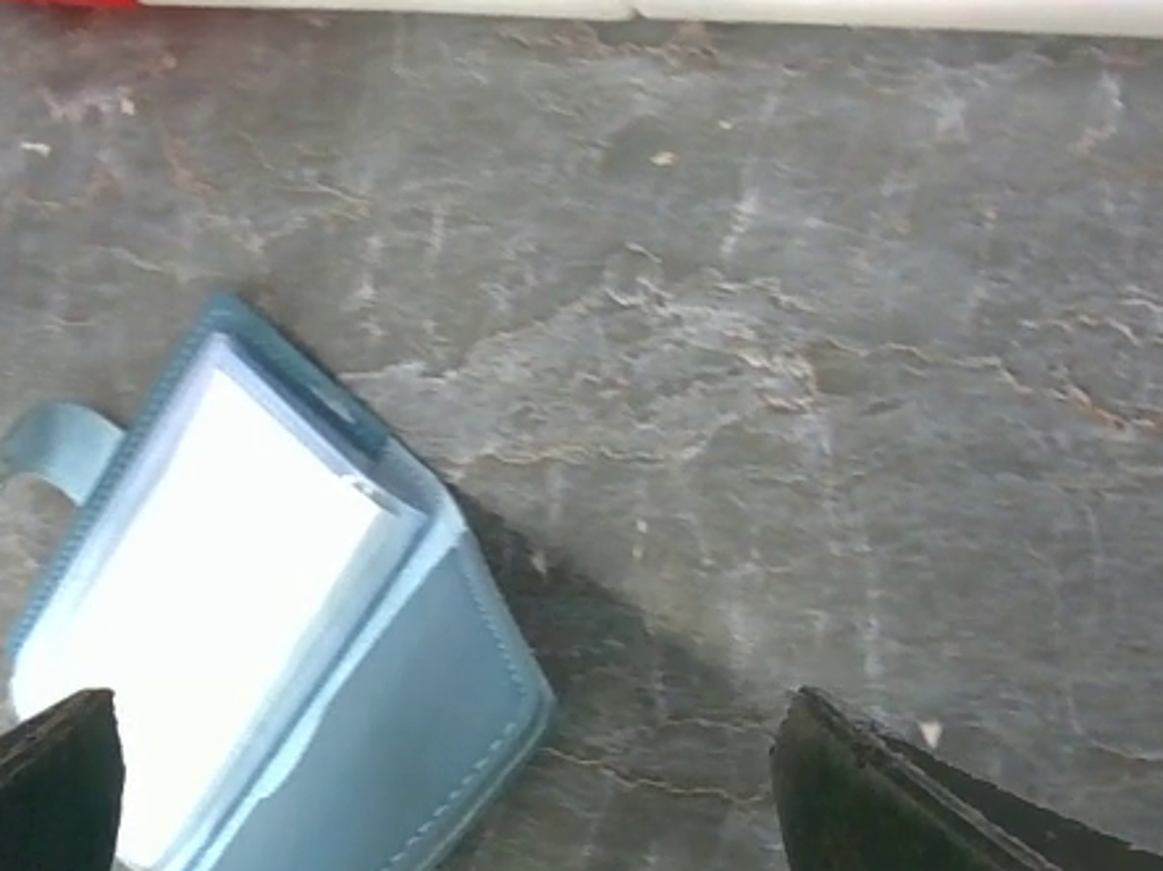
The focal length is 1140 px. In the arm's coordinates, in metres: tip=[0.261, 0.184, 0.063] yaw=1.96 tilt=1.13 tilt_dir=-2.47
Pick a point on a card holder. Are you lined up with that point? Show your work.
Card holder: pixel (405, 725)
Going straight down, the gripper lands at: (497, 715)
Error right in the picture ≈ -0.024 m
Error up in the picture ≈ -0.001 m
Picture right, in the arm's axes = (cos(yaw), sin(yaw)) = (cos(1.96), sin(1.96)) = (-0.379, 0.925)
Picture up, in the arm's axes = (-sin(yaw), cos(yaw)) = (-0.925, -0.379)
Move = error right × picture right + error up × picture up = -0.024 × (-0.379, 0.925) + (-0.001) × (-0.925, -0.379) = (0.010, -0.022) m
Goal = tip + move = (0.261, 0.184) + (0.010, -0.022) = (0.271, 0.162) m
Length of the move = √(0.010² + (-0.022)²) = 0.024 m
Lined up (within 0.02 m)? 0.024 ≥ 0.02, so no
